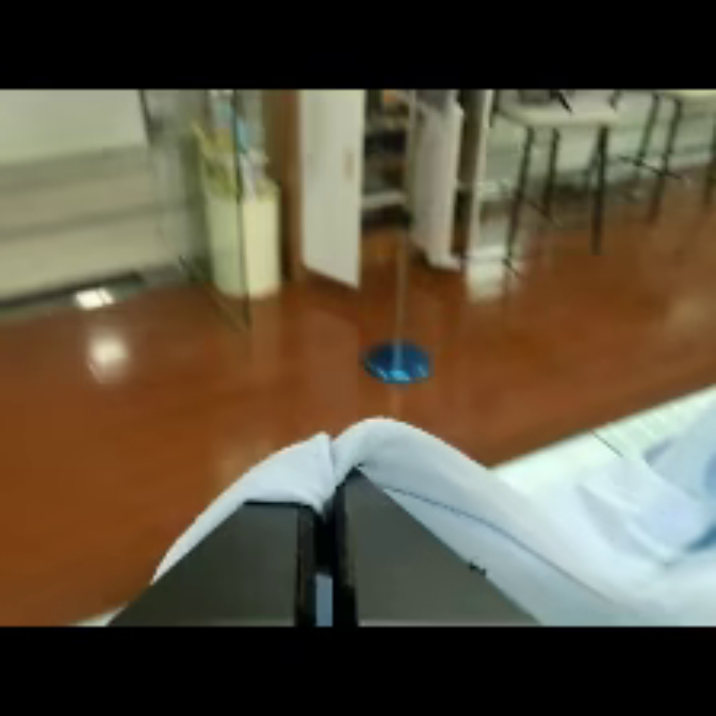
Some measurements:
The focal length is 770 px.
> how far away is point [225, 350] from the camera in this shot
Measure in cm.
204.8 centimeters
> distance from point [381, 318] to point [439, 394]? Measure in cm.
39.9 centimeters
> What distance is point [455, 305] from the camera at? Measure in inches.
90.1 inches
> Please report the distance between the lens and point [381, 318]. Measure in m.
2.211 meters
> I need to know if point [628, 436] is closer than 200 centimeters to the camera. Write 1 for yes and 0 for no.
1
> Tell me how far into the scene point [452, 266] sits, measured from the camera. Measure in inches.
97.5 inches
